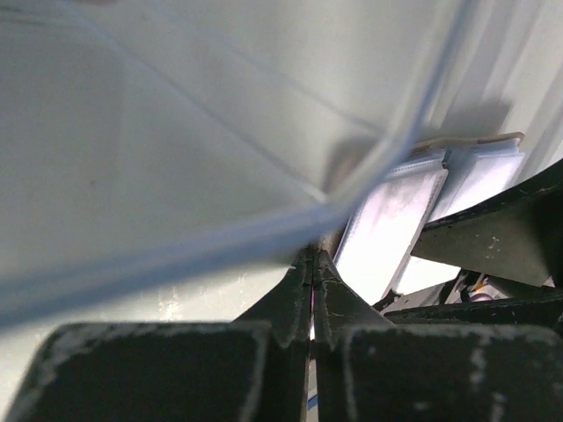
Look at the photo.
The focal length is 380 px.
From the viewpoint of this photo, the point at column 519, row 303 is 11.8 centimetres away.
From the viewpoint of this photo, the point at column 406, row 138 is 14.9 centimetres away.
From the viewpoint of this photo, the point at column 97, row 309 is 9.7 centimetres away.
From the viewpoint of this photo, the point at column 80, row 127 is 7.2 centimetres away.
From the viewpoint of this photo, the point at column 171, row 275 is 10.7 centimetres away.
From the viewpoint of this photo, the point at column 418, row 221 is 17.7 centimetres away.
